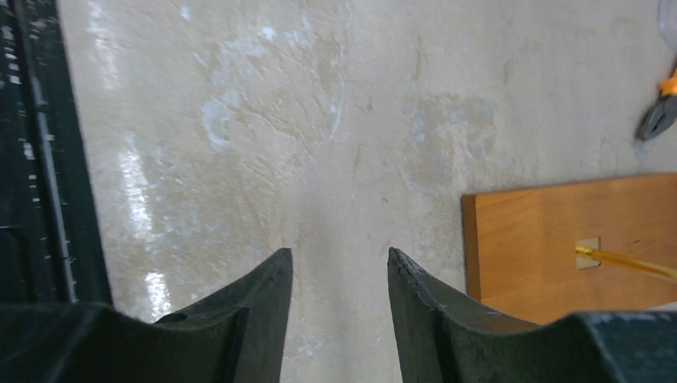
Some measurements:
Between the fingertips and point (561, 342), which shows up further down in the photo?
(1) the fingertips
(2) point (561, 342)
2
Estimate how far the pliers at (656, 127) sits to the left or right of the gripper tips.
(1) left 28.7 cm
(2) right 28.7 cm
2
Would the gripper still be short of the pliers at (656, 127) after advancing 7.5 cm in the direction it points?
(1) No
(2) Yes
2
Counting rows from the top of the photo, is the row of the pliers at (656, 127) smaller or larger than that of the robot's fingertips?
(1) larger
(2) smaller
2
